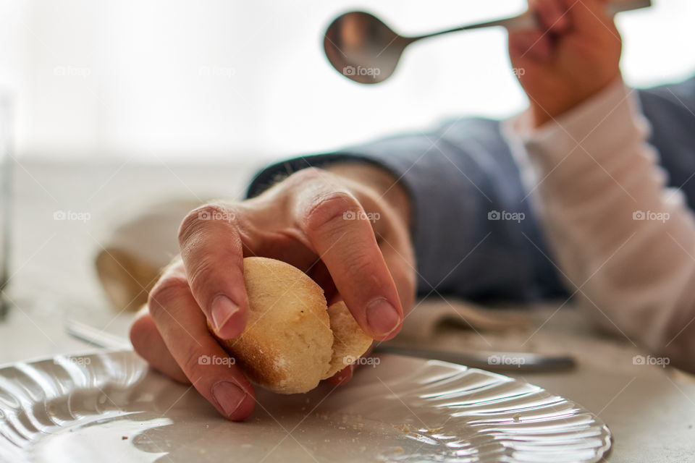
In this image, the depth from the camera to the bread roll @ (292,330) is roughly 30.6 cm.
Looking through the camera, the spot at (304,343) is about 30.9 cm away.
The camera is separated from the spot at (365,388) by 33.6 cm.
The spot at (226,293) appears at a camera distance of 29.2 cm.
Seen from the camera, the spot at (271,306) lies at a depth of 30.7 cm.
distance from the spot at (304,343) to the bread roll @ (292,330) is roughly 0.8 cm
